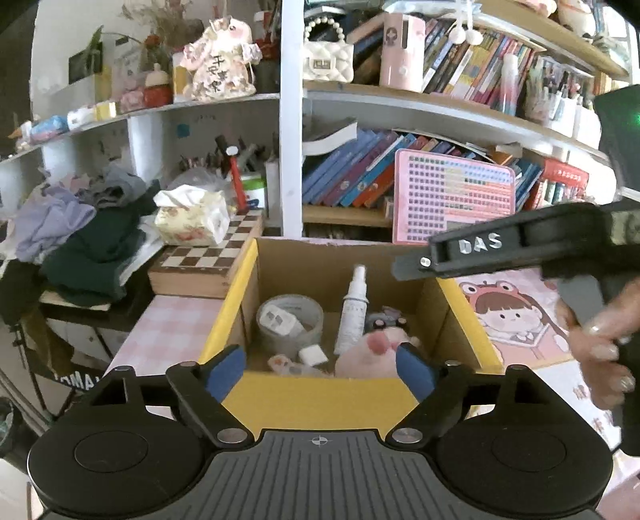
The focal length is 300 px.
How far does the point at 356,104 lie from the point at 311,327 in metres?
0.644

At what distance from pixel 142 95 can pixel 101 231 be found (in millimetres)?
358

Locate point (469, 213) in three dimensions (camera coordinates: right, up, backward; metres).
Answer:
(0.332, 0.143, -0.605)

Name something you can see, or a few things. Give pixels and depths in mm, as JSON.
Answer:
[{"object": "tape roll", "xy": [312, 334], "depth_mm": 348}, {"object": "spray bottle", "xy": [354, 308], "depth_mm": 353}, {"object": "cardboard box", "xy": [320, 396], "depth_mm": 204}, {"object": "white charger", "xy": [278, 320], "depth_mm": 344}]

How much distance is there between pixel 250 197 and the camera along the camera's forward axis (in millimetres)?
660

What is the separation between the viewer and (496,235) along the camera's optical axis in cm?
11.0

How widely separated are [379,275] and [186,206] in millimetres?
342

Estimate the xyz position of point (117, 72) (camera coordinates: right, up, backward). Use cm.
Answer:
(-65.4, 65.6, -62.1)

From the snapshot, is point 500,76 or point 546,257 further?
point 500,76

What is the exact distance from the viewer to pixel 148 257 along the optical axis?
47.5 centimetres

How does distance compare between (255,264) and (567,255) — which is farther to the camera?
(255,264)

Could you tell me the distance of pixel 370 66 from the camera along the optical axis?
1.659ft

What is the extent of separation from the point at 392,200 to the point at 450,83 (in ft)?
1.041

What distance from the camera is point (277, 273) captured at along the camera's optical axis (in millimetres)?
399

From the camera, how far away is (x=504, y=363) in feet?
1.145

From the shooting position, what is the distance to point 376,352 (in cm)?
26.8

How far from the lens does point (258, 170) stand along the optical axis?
0.717m

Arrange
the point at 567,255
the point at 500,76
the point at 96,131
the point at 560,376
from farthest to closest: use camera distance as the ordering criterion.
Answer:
the point at 96,131 → the point at 500,76 → the point at 560,376 → the point at 567,255
